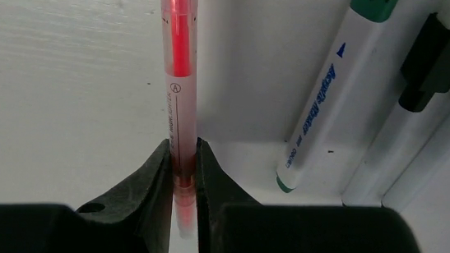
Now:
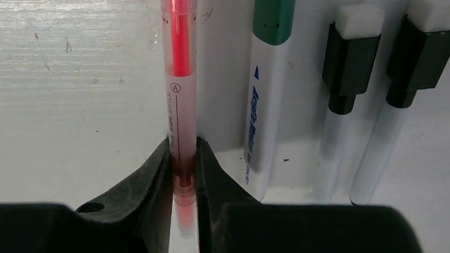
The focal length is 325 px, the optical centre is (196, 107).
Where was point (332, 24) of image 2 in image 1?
[433, 14]
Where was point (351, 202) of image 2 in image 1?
[382, 206]
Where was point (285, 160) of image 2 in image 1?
[330, 151]
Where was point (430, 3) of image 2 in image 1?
out of view
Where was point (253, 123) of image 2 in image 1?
[318, 104]
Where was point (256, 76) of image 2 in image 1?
[339, 54]
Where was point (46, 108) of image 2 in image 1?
[104, 49]
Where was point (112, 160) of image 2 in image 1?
[153, 119]
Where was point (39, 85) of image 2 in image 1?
[105, 21]
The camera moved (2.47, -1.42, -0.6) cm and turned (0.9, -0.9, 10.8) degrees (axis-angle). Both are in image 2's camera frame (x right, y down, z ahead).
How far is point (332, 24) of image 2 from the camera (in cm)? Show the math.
Match in image 1: (433, 14)
Lens distortion: small
Corrected for the turn = (433, 14) rotated by (-0.9, 0.9, -10.8) degrees = (418, -25)
Shift in x = 418 - 332 = 86 px
Pixels from centre = 418 - 196 = 222 px
Depth = (focal length * move right - pixels from centre * move ahead) / shift = (325 * 2.47 - 222 * (-0.6)) / 86 = (802.75 - (-133.2)) / 86 = 935.95 / 86 = 10.9 cm
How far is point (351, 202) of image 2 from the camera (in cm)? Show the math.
Match in image 1: (382, 206)
Lens distortion: small
Corrected for the turn = (382, 206) rotated by (-0.9, 0.9, -10.8) degrees = (406, 175)
Shift in x = 406 - 351 = 55 px
Pixels from centre = 406 - 196 = 210 px
Depth = (focal length * move right - pixels from centre * move ahead) / shift = (325 * 2.47 - 210 * (-0.6)) / 55 = (802.75 - (-126)) / 55 = 928.75 / 55 = 16.9 cm
